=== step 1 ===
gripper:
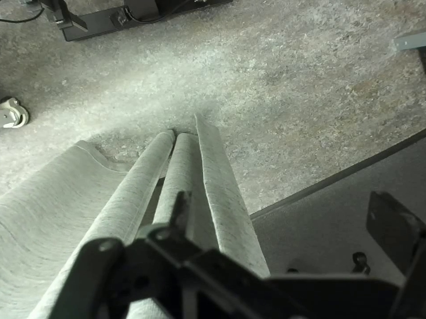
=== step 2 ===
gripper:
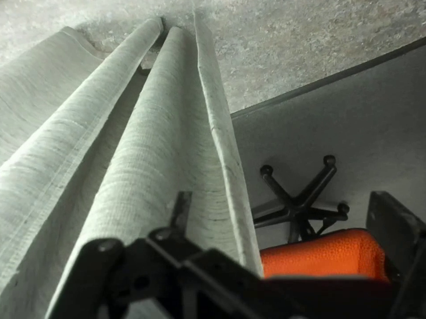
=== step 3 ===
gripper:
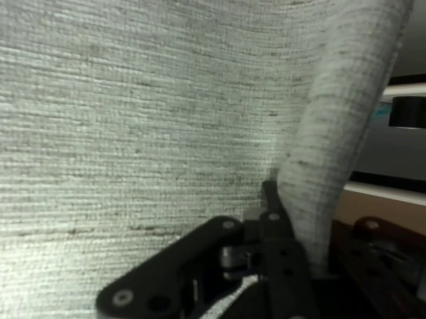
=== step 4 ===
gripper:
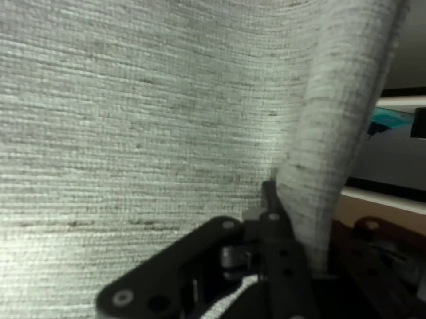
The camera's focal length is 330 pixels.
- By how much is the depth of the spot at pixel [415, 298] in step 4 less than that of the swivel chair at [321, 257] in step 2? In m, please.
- 1.04 m.
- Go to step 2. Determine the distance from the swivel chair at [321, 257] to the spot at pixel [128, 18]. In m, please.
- 1.16 m.
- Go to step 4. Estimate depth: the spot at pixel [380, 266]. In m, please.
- 0.09 m.
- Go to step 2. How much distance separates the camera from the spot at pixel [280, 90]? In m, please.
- 1.48 m.
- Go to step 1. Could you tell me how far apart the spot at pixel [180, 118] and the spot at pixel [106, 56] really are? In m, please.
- 0.37 m.
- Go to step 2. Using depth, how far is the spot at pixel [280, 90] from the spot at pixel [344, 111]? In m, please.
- 0.31 m.
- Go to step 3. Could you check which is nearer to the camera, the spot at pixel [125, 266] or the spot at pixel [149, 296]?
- The spot at pixel [149, 296].
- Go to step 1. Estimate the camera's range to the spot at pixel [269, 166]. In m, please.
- 1.42 m.
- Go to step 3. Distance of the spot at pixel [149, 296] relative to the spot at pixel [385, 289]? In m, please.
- 0.06 m.
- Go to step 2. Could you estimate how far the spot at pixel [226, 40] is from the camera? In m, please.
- 1.36 m.
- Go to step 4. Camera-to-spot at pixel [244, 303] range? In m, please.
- 0.09 m.
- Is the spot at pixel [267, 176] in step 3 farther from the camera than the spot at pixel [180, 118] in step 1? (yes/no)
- No.
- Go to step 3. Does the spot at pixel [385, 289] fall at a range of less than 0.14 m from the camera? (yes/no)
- Yes.
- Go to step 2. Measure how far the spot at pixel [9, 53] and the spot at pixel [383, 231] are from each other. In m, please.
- 1.56 m.
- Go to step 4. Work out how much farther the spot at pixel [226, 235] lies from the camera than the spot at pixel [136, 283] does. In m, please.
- 0.02 m.
